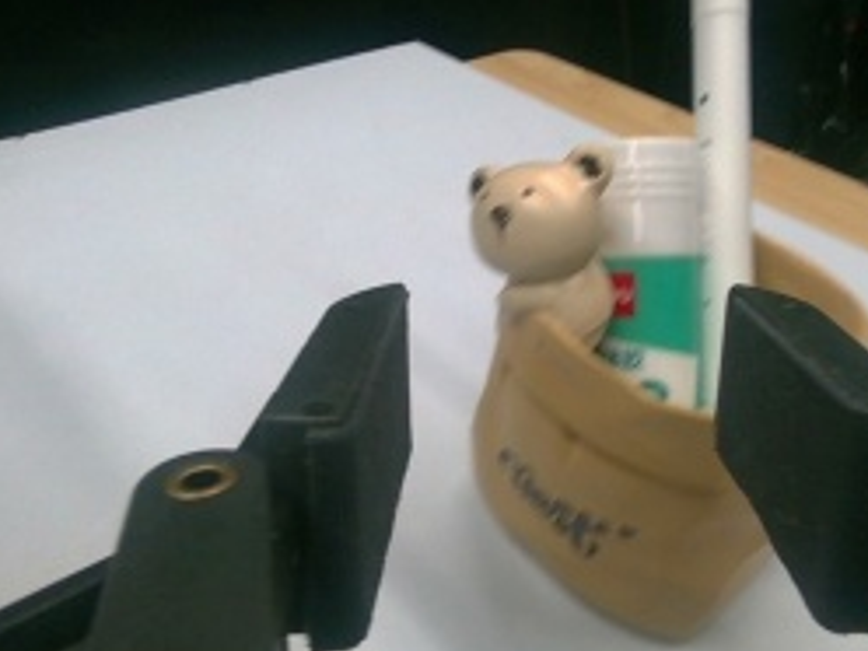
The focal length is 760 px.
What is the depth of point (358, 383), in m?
0.076
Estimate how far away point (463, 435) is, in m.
0.235
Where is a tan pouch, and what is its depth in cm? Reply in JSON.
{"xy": [614, 495], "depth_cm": 15.7}
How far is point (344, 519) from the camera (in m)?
0.070
